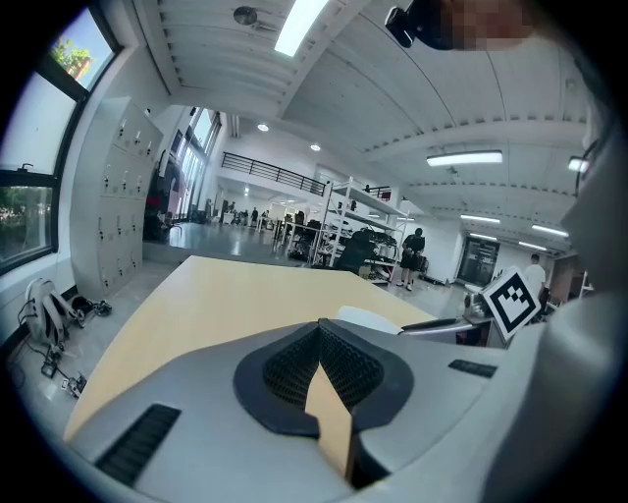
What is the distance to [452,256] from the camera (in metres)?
4.602

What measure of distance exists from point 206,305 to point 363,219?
278.1cm

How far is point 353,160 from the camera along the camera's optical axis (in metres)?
2.797

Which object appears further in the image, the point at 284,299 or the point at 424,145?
the point at 424,145

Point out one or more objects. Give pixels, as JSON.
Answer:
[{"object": "pack", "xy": [368, 317]}]

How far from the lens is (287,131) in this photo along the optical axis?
6.878ft

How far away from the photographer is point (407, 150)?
6.355 feet

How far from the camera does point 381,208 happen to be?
313.9 cm

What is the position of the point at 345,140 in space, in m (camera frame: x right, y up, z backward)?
(0.585, 2.113, -2.426)

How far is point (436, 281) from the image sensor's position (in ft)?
16.277

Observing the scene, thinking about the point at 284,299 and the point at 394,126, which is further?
the point at 394,126

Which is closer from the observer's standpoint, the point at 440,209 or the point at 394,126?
the point at 394,126

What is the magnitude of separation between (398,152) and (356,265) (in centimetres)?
210.9

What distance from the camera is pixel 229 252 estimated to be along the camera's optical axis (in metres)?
2.230

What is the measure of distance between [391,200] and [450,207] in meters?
2.464

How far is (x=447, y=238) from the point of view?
4672 mm

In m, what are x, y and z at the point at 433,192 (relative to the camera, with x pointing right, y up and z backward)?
(3.056, 1.534, -3.096)

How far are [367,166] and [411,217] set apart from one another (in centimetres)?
365.4
